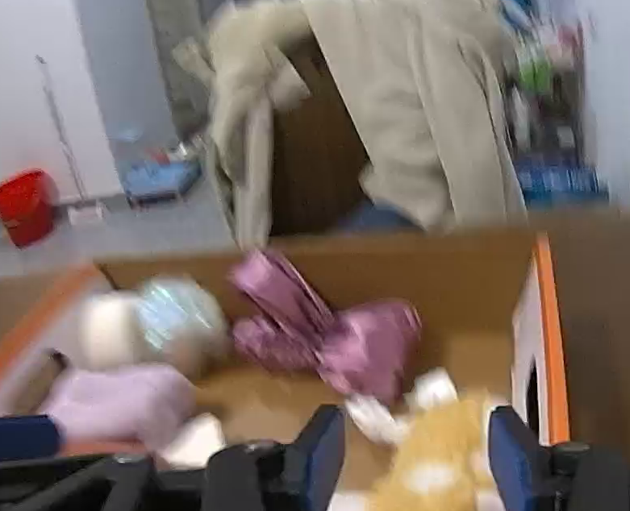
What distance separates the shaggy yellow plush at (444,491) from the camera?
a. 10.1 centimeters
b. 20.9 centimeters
b

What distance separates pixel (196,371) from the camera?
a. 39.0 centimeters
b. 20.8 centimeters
a

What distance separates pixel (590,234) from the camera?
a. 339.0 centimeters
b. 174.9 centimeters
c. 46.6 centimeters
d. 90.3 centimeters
c

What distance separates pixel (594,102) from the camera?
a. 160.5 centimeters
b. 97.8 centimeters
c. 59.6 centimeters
a

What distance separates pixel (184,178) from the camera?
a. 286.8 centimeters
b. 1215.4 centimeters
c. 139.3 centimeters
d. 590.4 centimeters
a

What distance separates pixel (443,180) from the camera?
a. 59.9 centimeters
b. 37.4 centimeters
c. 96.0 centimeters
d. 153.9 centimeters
c

